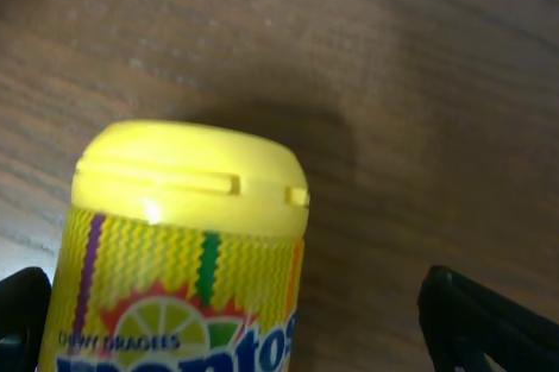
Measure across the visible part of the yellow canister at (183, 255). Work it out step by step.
True span ≈ 5.0 cm
Edges: (63, 241), (300, 269)
Span in the image = √((300 − 63)² + (269 − 241)²) = 239 px
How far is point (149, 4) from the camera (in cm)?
13.5
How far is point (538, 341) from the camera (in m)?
0.062
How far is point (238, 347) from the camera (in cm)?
7.0
